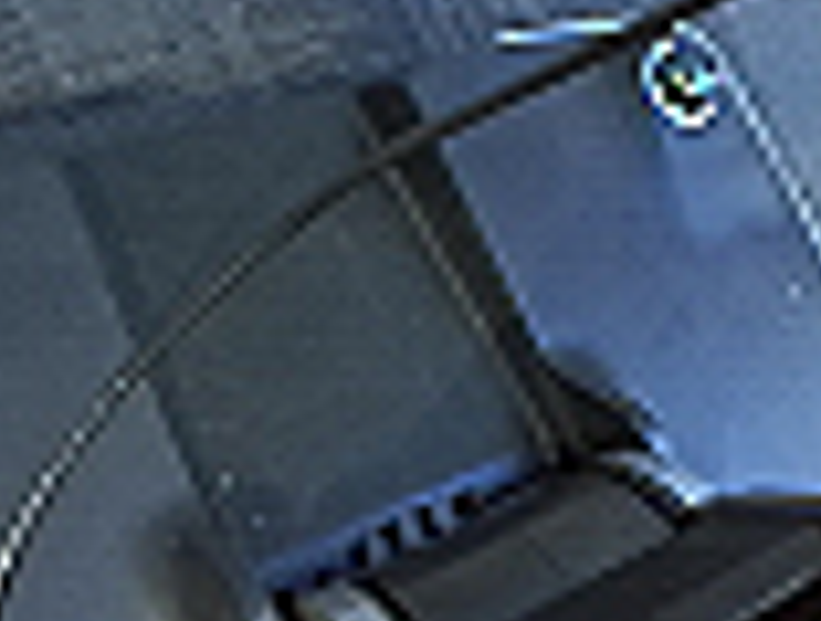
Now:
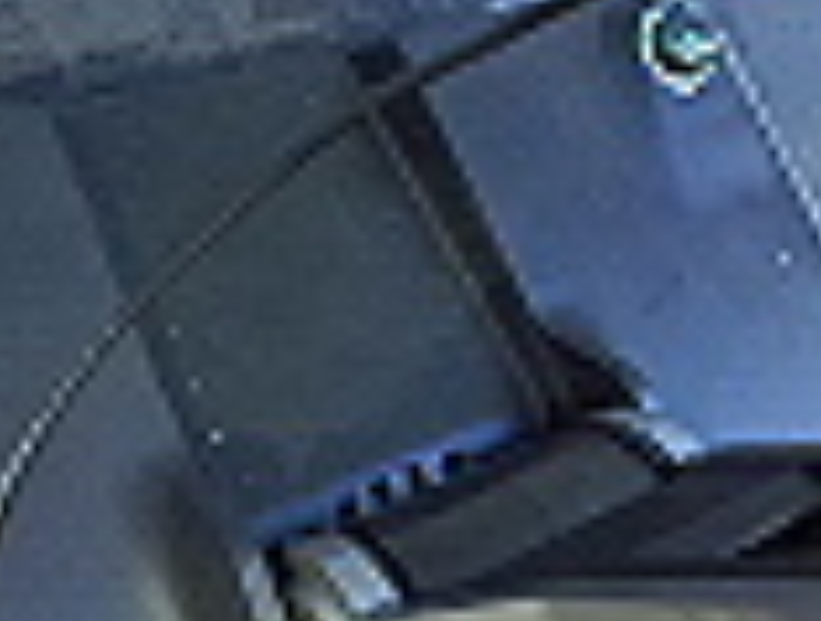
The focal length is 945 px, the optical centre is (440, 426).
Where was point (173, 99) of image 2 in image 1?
[181, 139]
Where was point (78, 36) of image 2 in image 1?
[83, 68]
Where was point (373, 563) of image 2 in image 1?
[384, 615]
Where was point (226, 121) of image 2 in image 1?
[234, 160]
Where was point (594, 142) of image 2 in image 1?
[603, 178]
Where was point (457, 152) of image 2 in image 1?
[468, 196]
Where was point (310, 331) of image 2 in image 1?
[320, 373]
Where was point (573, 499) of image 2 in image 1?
[589, 551]
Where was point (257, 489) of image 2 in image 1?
[267, 532]
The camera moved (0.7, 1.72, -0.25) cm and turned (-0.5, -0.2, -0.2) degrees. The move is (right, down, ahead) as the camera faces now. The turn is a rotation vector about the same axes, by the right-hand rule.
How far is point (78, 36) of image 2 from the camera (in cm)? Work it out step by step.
In image 1: (83, 68)
Lens distortion: small
Without the rotation = (83, 68) rotated by (0.5, 0.2, 0.2) degrees = (87, 58)
Shift in y = 58 - 36 = 22 px
Pixels from centre = 58 - 426 = -368 px
Depth = (focal length * move down - pixels from centre * move ahead) / shift = (945 * 1.72 - (-368) * (-0.25)) / 22 = (1625.4 - 92) / 22 = 1533.4 / 22 = 69.7 cm
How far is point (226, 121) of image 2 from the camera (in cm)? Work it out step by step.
In image 1: (234, 160)
Lens distortion: small
Without the rotation = (234, 160) rotated by (0.5, 0.2, 0.2) degrees = (238, 151)
Shift in y = 151 - 121 = 30 px
Pixels from centre = 151 - 426 = -275 px
Depth = (focal length * move down - pixels from centre * move ahead) / shift = (945 * 1.72 - (-275) * (-0.25)) / 30 = (1625.4 - 68.75) / 30 = 1556.65 / 30 = 51.9 cm
